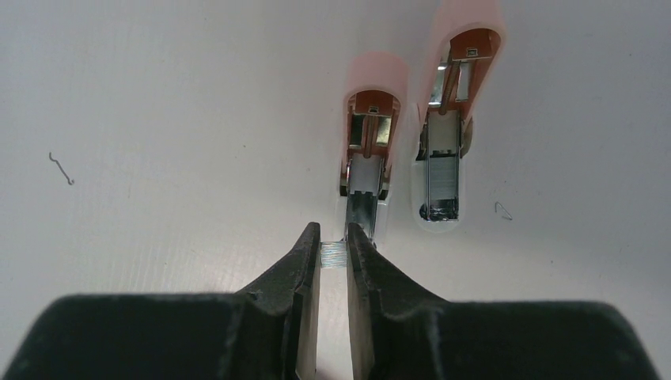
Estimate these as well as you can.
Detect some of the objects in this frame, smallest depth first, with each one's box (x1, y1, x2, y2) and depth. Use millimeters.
pink stapler: [411, 0, 505, 232]; 109 mm
pink stapler: [338, 51, 408, 241]; 113 mm

